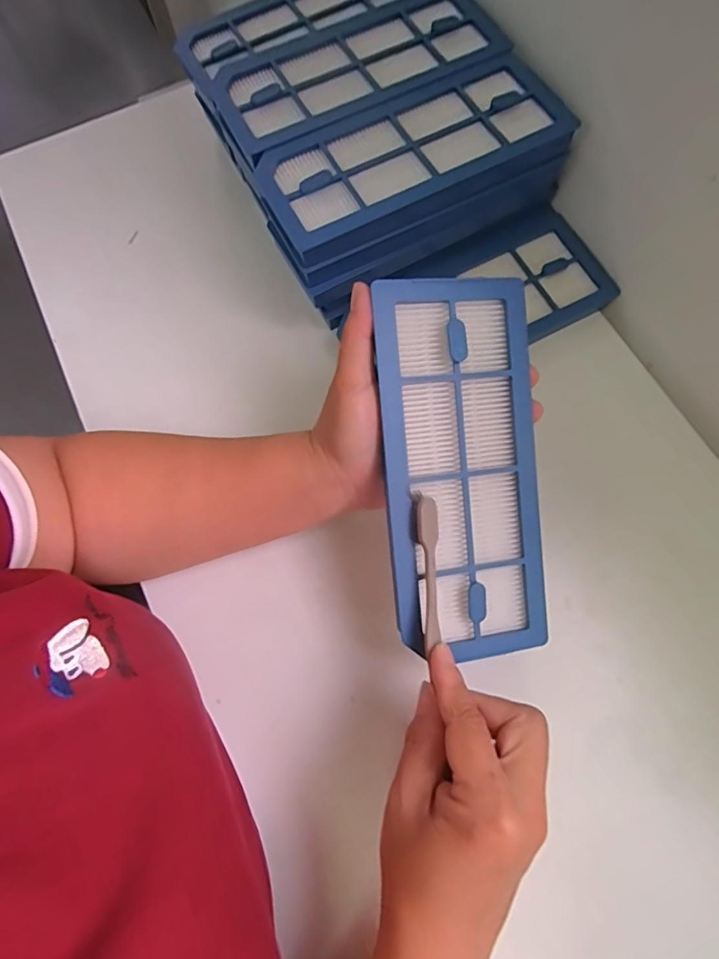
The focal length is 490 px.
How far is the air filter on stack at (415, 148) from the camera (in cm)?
32.5
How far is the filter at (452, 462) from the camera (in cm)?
26.8
